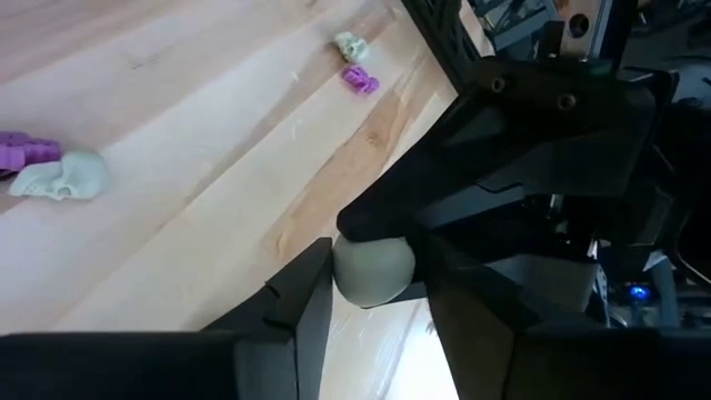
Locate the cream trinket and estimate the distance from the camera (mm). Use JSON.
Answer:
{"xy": [372, 270], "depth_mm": 97}

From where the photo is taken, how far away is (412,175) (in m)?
0.110

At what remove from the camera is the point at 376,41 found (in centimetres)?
35.1

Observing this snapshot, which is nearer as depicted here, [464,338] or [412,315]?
[464,338]

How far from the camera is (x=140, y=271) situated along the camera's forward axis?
17.3 cm

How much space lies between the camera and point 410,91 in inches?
14.71

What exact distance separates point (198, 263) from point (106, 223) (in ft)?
0.155

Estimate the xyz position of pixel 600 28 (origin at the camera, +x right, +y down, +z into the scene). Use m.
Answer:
(0.071, -0.048, 0.102)

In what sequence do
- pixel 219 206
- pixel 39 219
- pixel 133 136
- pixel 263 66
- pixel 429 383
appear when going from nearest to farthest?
pixel 39 219
pixel 133 136
pixel 219 206
pixel 263 66
pixel 429 383

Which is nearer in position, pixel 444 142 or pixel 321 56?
pixel 444 142

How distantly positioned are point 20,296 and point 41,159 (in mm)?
55

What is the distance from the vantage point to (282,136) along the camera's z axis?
0.250 m

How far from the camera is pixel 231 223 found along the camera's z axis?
0.210 m

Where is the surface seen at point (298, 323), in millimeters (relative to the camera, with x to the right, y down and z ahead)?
(-9, 21, 60)

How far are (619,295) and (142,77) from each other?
3.835 metres

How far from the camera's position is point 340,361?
0.240 m

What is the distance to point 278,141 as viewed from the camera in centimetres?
24.6

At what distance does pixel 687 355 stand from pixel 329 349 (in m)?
0.223
